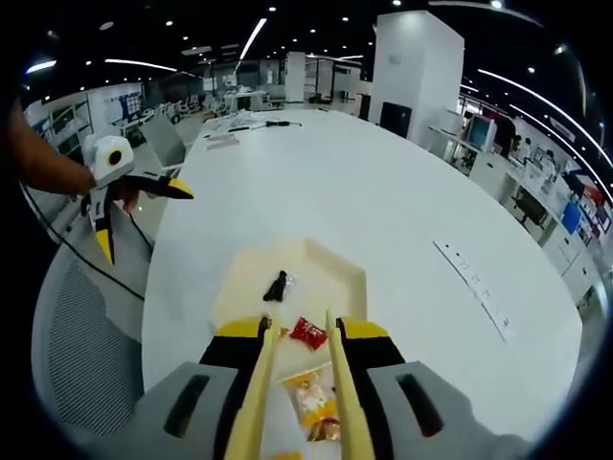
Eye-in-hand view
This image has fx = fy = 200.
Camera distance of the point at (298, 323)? I'd say 0.246 m.
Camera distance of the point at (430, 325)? I'd say 0.245 m.
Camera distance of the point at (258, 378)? I'd say 0.055 m.
